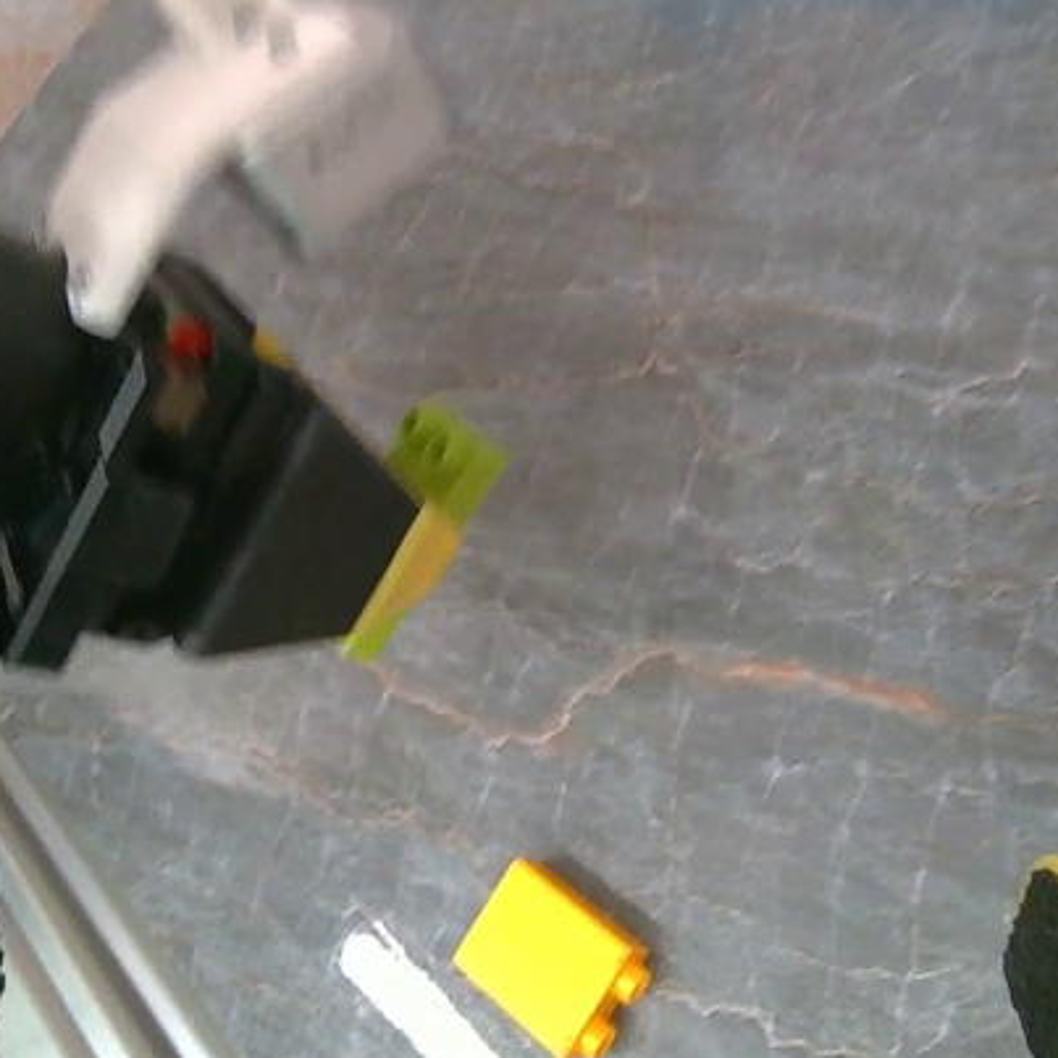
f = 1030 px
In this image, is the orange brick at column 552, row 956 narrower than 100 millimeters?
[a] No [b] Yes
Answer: b
